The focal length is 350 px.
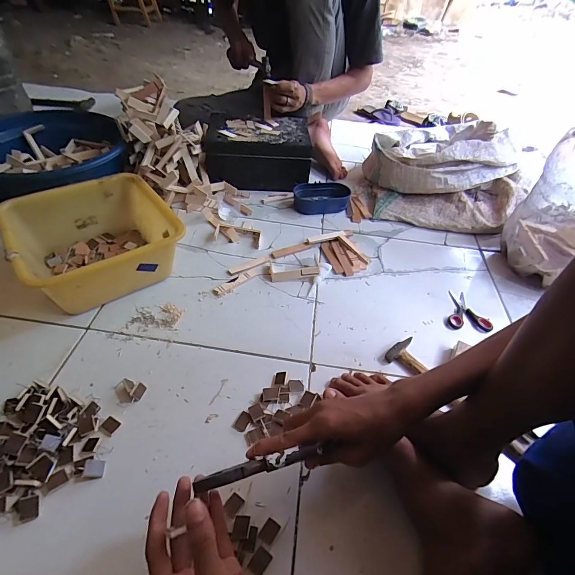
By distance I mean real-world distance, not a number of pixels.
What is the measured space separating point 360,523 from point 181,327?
1.343 feet

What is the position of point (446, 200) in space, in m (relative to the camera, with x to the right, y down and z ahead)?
(0.423, -0.231, 0.927)

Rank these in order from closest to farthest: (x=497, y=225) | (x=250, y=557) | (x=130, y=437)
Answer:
(x=250, y=557) < (x=130, y=437) < (x=497, y=225)

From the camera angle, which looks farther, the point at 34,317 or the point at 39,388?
the point at 34,317

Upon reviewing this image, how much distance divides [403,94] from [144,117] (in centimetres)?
160.7

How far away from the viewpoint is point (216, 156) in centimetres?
88.9

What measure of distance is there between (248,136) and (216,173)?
0.127 m

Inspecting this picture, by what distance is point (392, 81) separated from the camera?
2064 millimetres

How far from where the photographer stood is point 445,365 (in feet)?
1.325

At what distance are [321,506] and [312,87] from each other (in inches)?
39.79

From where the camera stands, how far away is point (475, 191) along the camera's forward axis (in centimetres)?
92.9

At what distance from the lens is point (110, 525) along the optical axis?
0.418 metres

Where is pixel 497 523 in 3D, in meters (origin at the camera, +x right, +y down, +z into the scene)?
(0.238, 0.267, 0.394)

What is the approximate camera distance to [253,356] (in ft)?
1.981

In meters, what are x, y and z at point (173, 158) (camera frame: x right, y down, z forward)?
(-0.277, -0.315, 0.848)

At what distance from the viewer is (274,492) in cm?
45.6

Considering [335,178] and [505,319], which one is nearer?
[505,319]

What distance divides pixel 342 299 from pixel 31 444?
549 millimetres

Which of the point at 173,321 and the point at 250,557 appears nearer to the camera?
the point at 250,557

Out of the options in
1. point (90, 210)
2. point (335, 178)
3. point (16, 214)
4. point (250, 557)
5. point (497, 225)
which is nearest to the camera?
point (250, 557)

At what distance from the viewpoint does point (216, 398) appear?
54.2cm

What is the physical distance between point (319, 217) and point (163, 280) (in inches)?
16.93

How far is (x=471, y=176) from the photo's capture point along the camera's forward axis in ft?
2.983
